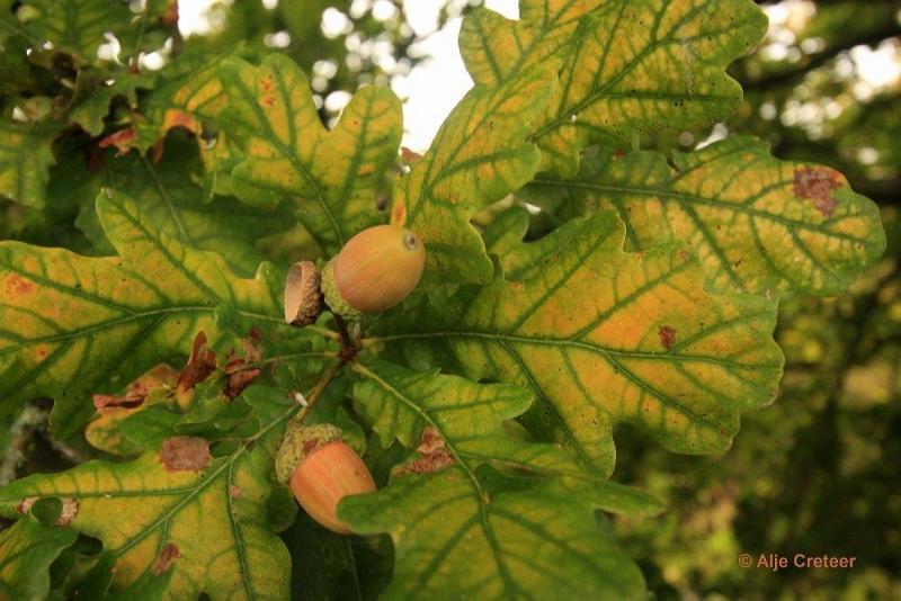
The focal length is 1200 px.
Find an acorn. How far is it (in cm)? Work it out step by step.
Position in the image: (321, 472)
Opposite edges: (292, 422), (349, 532)
Size in the image = √((349 - 292)² + (532 - 422)²) = 124 px
Actual size ≈ 2.6 cm
Depth = focal length · actual size / size in the image = 1200 · 2.6 / 124 = 25.2 cm
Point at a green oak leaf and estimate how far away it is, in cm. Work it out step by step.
Position in the image: (607, 343)
Opposite edges: (377, 326), (779, 367)
Size in the image = √((779 - 377)² + (367 - 326)²) = 404 px
Actual size ≈ 8.6 cm
Depth = focal length · actual size / size in the image = 1200 · 8.6 / 404 = 25.5 cm
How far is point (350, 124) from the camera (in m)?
0.27
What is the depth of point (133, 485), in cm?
25.6
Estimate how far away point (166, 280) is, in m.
0.27
